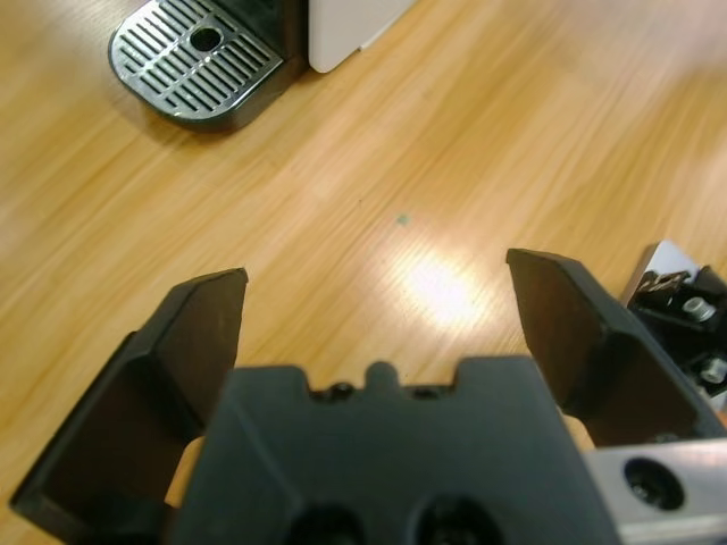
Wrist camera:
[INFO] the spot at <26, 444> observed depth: 17.3 centimeters
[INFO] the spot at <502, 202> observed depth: 25.0 centimeters
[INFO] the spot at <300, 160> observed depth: 22.5 centimeters
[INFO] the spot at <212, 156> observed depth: 21.4 centimeters
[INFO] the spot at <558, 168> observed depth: 26.4 centimeters
